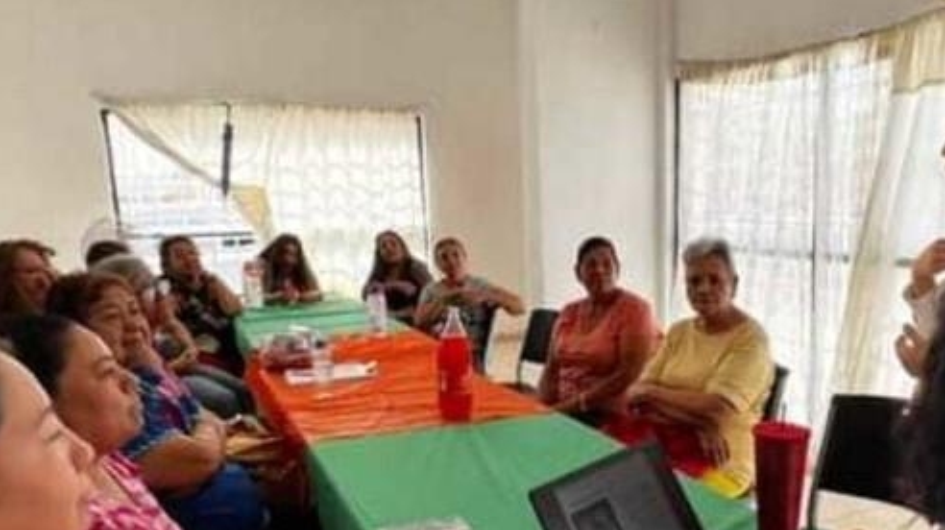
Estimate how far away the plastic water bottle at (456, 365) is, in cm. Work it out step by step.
Edge pixels: (455, 306), (454, 424)
True size ≈ 31.3 cm
Apparent size = √((455 - 454)² + (424 - 306)²) = 118 px
Focal length ≈ 870 px
Distance from the camera = focal length · true size / apparent size = 870 · 31.3 / 118 = 230.8 cm
